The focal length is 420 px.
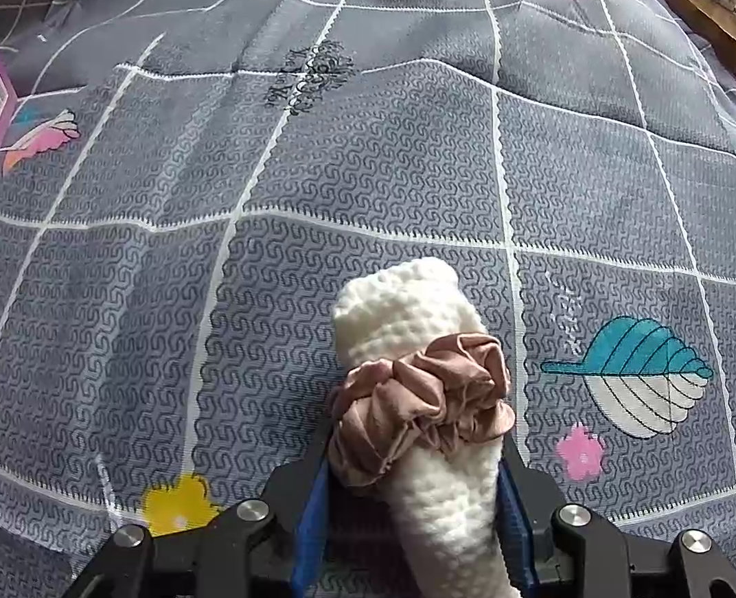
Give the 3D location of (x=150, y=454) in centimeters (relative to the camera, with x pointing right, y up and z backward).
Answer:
(-6.9, -4.7, -11.3)

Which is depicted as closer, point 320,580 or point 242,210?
point 320,580

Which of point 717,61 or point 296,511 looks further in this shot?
point 717,61

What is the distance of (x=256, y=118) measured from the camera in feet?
0.60

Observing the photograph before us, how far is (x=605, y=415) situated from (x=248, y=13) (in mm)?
304

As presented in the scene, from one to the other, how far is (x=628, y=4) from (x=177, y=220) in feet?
1.32

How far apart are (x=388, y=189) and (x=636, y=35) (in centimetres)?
27.7

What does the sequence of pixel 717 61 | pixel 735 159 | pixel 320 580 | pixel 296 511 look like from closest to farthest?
pixel 296 511, pixel 320 580, pixel 735 159, pixel 717 61

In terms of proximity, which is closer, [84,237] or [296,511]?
[296,511]

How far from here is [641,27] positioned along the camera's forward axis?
0.811 ft

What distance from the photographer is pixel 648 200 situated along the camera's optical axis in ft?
0.60

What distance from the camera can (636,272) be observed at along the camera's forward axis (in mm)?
160

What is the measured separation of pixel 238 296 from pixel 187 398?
39 millimetres

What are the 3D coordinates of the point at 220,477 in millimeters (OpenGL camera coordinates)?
(-45, -52, -112)

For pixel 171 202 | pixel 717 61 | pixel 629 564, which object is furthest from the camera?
pixel 717 61

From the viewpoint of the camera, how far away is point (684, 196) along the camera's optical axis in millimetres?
188

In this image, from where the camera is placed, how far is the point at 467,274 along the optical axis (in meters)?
0.15

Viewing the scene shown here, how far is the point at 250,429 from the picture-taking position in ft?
0.39

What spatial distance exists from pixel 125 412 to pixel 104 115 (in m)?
0.16

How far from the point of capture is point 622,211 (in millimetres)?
176

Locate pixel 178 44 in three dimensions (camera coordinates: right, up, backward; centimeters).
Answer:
(-12.0, 15.7, -20.7)

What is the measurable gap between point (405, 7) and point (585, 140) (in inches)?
6.35

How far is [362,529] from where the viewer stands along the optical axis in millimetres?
107
